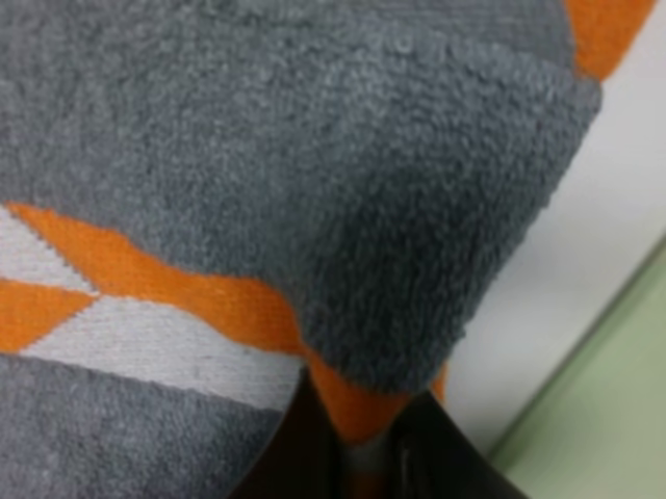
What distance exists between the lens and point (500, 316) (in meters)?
0.193

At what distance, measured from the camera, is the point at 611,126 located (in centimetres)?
18.0

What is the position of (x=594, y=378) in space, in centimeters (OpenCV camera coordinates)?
(8.8, 4.4, 21.6)

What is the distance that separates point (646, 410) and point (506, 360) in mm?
70

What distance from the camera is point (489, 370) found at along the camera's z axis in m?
0.200

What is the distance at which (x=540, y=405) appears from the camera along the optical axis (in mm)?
212

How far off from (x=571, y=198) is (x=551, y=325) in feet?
0.139

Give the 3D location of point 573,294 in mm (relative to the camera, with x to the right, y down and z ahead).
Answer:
(74, 14, 199)

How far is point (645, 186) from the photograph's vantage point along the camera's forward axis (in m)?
0.192

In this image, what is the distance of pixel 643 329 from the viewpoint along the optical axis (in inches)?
8.46

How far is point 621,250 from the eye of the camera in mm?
198

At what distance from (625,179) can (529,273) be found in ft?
0.129

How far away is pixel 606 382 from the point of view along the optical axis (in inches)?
8.62

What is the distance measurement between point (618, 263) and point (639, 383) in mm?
52

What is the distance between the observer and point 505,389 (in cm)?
20.5

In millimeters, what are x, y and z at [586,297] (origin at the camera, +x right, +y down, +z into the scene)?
(79, 15, 201)

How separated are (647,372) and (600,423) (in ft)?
0.079

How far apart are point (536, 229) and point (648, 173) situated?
3.9cm
